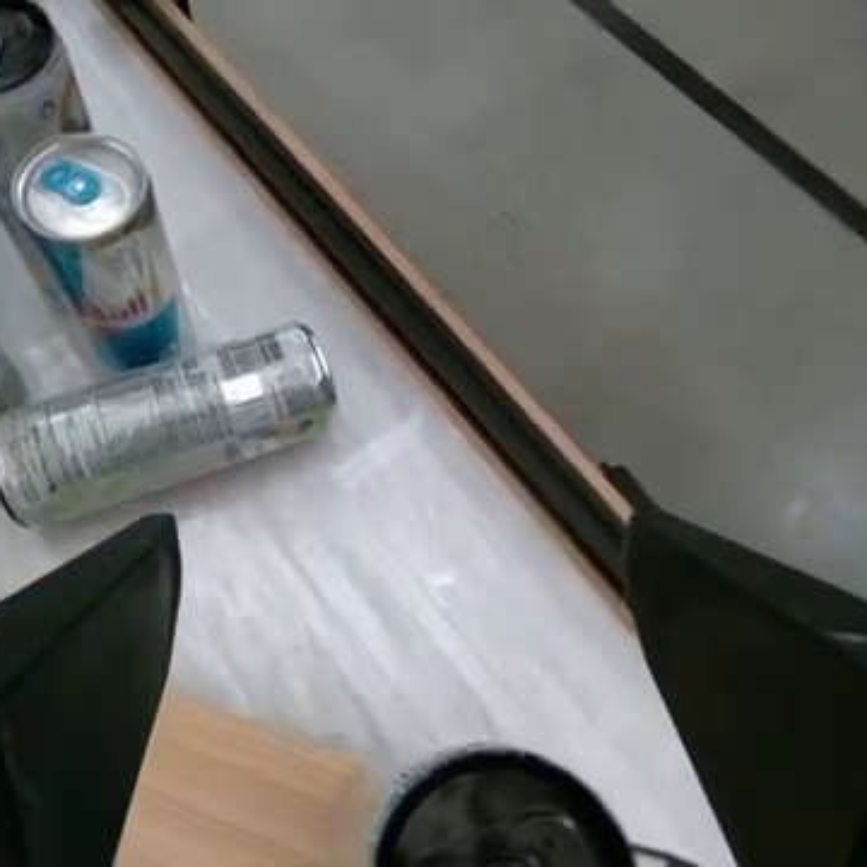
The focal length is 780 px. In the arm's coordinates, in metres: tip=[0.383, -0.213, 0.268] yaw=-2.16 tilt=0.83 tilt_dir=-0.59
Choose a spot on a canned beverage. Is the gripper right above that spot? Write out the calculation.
Canned beverage: pixel (87, 449)
Where the gripper would land: (350, 739)
Error right in the image ≈ -0.116 m
Error up in the image ≈ 0.114 m
Image right, in the arm's axes = (cos(yaw), sin(yaw)) = (cos(-2.16), sin(-2.16)) = (-0.556, -0.831)
Image up, in the arm's axes = (-sin(yaw), cos(yaw)) = (0.831, -0.556)
Move = error right × image right + error up × image up = -0.116 × (-0.556, -0.831) + 0.114 × (0.831, -0.556) = (0.159, 0.033) m
Target = tip + move = (0.383, -0.213) + (0.159, 0.033) = (0.542, -0.180) m
Length of the move = √(0.159² + 0.033²) = 0.162 m
Lined up (within 0.02 m)? 0.162 ≥ 0.02, so no
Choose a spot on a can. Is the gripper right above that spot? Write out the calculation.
Can: pixel (83, 196)
Where the gripper would land: (350, 739)
Error right in the image ≈ -0.105 m
Error up in the image ≈ 0.180 m
Image right, in the arm's axes = (cos(yaw), sin(yaw)) = (cos(-2.16), sin(-2.16)) = (-0.556, -0.831)
Image up, in the arm's axes = (-sin(yaw), cos(yaw)) = (0.831, -0.556)
Move = error right × image right + error up × image up = -0.105 × (-0.556, -0.831) + 0.180 × (0.831, -0.556) = (0.208, -0.013) m
Target = tip + move = (0.383, -0.213) + (0.208, -0.013) = (0.591, -0.226) m
Length of the move = √(0.208² + (-0.013)²) = 0.208 m
Lined up (within 0.02 m)? 0.208 ≥ 0.02, so no
